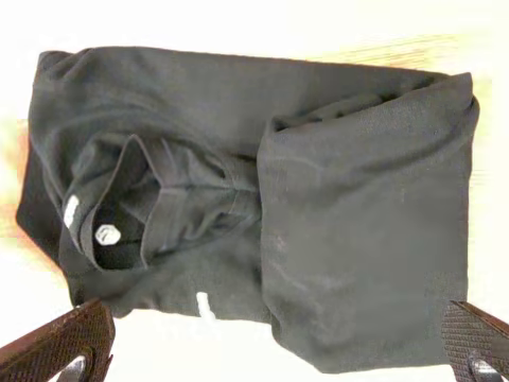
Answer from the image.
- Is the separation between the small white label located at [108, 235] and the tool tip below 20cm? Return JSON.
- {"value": false}
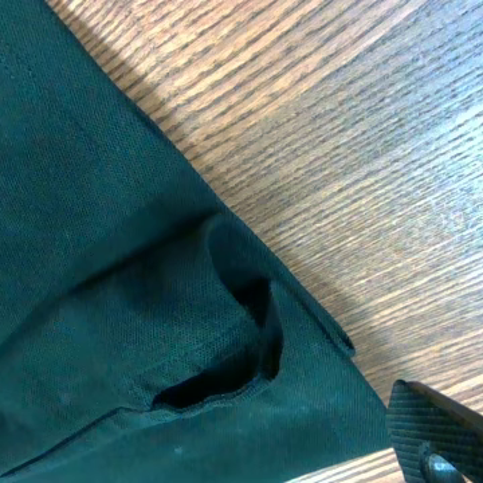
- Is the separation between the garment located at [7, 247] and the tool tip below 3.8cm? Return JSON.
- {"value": false}
